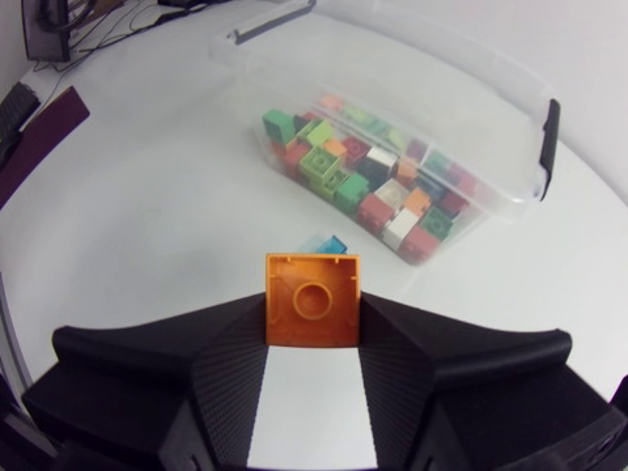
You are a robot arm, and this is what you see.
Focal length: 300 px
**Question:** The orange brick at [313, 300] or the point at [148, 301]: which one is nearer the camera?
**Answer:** The orange brick at [313, 300]

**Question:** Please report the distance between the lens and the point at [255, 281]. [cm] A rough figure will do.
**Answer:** Roughly 30 cm

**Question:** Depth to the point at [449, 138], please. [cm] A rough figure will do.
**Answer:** Roughly 31 cm

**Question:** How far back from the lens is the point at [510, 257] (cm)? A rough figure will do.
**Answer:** Roughly 30 cm

